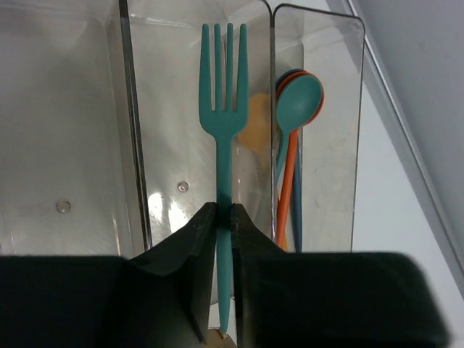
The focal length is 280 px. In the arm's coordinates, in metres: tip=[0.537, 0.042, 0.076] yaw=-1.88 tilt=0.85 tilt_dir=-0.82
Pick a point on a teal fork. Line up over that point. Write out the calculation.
Teal fork: at (223, 125)
Where the gripper would land: (180, 186)
Offset right in the picture ≈ -0.002 m
Offset up in the picture ≈ 0.042 m
Picture right, in the arm's axes = (cos(yaw), sin(yaw)) = (cos(-1.88), sin(-1.88)) = (-0.304, -0.953)
Picture up, in the arm's axes = (-sin(yaw), cos(yaw)) = (0.953, -0.304)
Move = offset right * picture right + offset up * picture up = -0.002 * (-0.304, -0.953) + 0.042 * (0.953, -0.304) = (0.041, -0.011) m
New position = tip + move = (0.537, 0.042) + (0.041, -0.011) = (0.578, 0.031) m
Distance to move = sqrt(0.041^2 + (-0.011)^2) = 0.042 m
Lined up before moving (within 0.02 m)? 0.042 >= 0.02, so no
